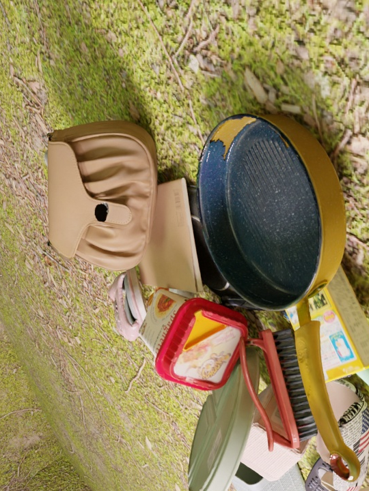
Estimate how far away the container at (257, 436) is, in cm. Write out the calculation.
Edge pixels: (271, 387), (249, 467)
Real size parallel to the image plane ≈ 11.1 cm
Size in the image = √((271 - 249)² + (467 - 387)²) = 83 px
Focal length ≈ 630 px
Distance from the camera = focal length × real size / size in the image = 630 × 11.1 / 83 = 84.3 cm
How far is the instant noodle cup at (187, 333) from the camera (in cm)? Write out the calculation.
Edge pixels: (140, 326), (239, 360)
Real size parallel to the image plane ≈ 14.3 cm
Size in the image = √((239 - 140)² + (360 - 326)²) = 105 px
Distance from the camera = focal length × real size / size in the image = 630 × 14.3 / 105 = 85.8 cm
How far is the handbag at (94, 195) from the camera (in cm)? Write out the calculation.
Edge pixels: (104, 120), (103, 268)
Real size parallel to the image plane ≈ 19.8 cm
Size in the image = √((104 - 103)² + (268 - 120)²) = 148 px
Distance from the camera = focal length × real size / size in the image = 630 × 19.8 / 148 = 84.3 cm
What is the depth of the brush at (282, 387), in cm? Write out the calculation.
Edge pixels: (266, 330), (295, 448)
Real size parallel to the image plane ≈ 14.8 cm
Size in the image = √((295 - 266)² + (448 - 330)²) = 122 px
Distance from the camera = focal length × real size / size in the image = 630 × 14.8 / 122 = 76.4 cm
